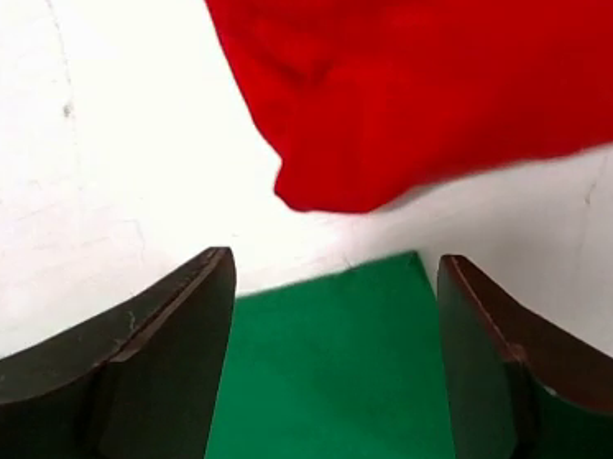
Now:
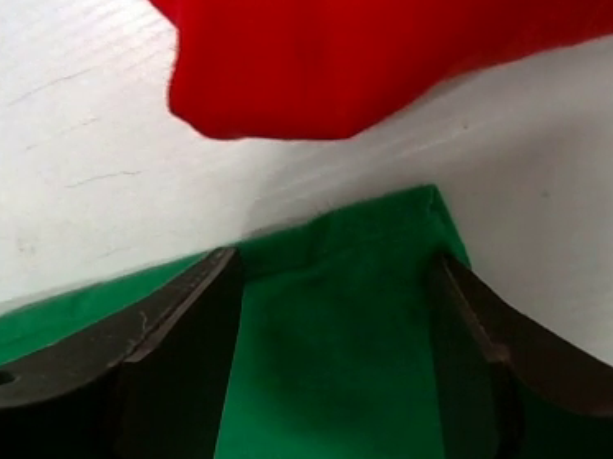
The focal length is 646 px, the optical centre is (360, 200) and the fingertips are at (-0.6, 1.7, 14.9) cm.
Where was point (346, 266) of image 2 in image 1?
[361, 301]
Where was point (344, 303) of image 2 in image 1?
[359, 327]
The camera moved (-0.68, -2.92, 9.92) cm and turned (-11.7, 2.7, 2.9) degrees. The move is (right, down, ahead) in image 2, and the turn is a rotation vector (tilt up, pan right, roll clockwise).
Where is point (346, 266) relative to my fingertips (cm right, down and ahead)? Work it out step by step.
Same point in image 1: (361, 301)
Lens distortion: small
With the camera's turn undone = (361, 301) rotated by (11.7, -2.7, -2.9) degrees = (332, 169)
Parallax in y = 169 − 266 = -97 px
Pixels from centre = 169 − 200 = -31 px
Depth = (focal length × move down − pixels from centre × move ahead) / parallax = (646 × (-2.92) − (-31) × 9.92) / (-97) = (-1886.32 − (-307.52)) / (-97) = -1578.8 / (-97) = 16.3 cm
Right of the camera = (x − centre x) × depth / focal length = (346 − 360) × 16.3 / 646 = -0.4 cm
Down from the camera = (y − centre y) × depth / focal length = (266 − 200) × 16.3 / 646 = 1.7 cm
From the fingertips = (right, down, depth) − fingertips = (-0.4, 1.7, 16.3) − (-0.6, 1.7, 14.9) = (0.2, 0.0, 1.4) cm
If I closed now, would that point be between the fingertips? maybe
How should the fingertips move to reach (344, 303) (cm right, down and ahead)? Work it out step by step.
Same point in image 1: (359, 327)
Lens distortion: small
With the camera's turn undone = (359, 327) rotated by (11.7, -2.7, -2.9) degrees = (332, 194)
Parallax in y = 194 − 303 = -109 px
Pixels from centre = 194 − 200 = -6 px
Depth = (focal length × move down − pixels from centre × move ahead) / parallax = (646 × (-2.92) − (-6) × 9.92) / (-109) = (-1886.32 − (-59.52)) / (-109) = -1826.8 / (-109) = 16.8 cm
Right of the camera = (x − centre x) × depth / focal length = (344 − 360) × 16.8 / 646 = -0.4 cm
Down from the camera = (y − centre y) × depth / focal length = (303 − 200) × 16.8 / 646 = 2.7 cm
From the fingertips = (right, down, depth) − fingertips = (-0.4, 2.7, 16.8) − (-0.6, 1.7, 14.9) = (0.2, 1.0, 1.9) cm
If I closed now, would that point be between the fingertips? no
